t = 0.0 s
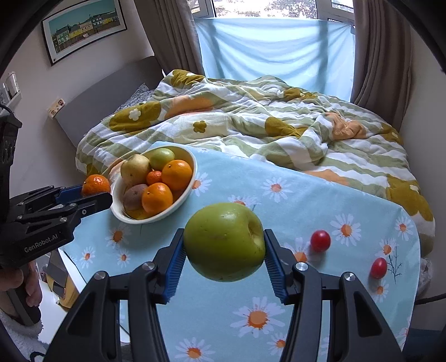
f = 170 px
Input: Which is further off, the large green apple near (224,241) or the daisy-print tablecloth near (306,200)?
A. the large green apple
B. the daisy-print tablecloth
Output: B
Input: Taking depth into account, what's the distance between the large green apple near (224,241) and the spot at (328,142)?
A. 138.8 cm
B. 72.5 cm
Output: B
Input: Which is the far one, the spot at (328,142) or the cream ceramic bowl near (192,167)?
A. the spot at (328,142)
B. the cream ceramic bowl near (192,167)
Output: A
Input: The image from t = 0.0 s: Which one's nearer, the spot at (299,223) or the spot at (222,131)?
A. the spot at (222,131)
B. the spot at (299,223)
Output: B
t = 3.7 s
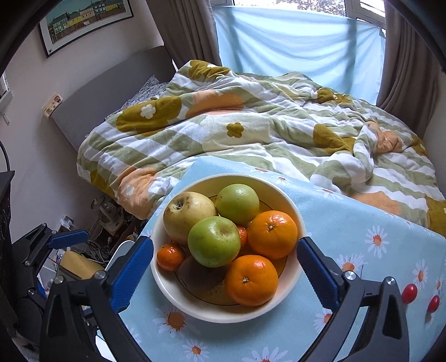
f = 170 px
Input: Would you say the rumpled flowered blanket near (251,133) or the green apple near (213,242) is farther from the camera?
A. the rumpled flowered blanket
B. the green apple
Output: A
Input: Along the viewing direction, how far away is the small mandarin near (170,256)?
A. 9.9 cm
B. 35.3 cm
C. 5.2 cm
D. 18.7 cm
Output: D
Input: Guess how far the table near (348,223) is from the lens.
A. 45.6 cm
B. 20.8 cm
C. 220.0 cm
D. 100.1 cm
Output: B
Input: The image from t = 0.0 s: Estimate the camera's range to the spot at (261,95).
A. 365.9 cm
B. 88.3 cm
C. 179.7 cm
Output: B
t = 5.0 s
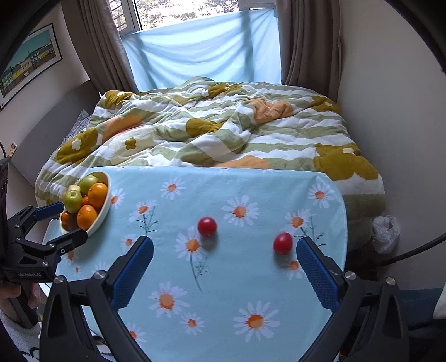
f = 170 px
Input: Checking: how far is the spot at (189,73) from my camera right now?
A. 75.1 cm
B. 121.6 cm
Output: B
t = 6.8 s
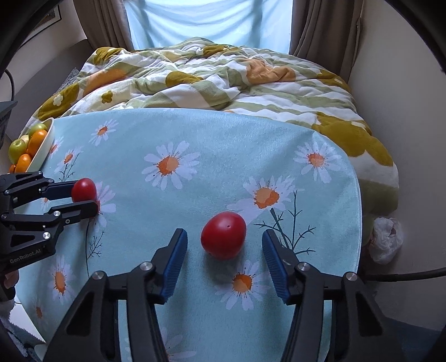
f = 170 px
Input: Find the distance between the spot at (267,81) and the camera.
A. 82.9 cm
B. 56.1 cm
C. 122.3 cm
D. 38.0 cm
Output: B
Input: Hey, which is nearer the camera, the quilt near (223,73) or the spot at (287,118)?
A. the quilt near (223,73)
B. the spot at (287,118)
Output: B
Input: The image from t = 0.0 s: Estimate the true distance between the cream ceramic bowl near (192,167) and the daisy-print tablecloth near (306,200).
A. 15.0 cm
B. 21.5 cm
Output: B
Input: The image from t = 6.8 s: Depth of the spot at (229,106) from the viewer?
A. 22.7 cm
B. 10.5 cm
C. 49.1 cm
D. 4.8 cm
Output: C
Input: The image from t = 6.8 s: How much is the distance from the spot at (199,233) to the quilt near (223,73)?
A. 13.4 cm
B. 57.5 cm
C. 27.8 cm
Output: B
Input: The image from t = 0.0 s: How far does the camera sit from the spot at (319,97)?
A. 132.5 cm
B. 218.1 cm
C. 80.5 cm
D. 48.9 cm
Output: C
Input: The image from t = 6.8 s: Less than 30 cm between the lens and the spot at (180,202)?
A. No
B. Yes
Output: B
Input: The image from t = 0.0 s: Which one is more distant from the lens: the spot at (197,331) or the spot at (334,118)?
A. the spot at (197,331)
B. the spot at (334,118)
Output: B
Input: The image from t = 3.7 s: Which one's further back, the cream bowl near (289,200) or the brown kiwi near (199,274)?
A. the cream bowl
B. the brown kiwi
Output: A
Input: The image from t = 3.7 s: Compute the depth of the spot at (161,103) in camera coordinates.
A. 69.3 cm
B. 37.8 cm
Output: A
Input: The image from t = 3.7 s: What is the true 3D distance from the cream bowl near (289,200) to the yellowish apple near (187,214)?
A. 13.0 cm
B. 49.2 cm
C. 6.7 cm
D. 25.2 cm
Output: A
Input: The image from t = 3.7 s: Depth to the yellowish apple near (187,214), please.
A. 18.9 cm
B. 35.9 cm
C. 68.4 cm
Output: A
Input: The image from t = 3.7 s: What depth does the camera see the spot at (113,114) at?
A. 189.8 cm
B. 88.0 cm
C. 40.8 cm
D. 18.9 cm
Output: B
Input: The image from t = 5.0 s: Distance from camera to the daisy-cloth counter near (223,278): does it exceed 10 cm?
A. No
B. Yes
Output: B
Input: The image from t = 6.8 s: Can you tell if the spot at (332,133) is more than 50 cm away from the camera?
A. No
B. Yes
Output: A
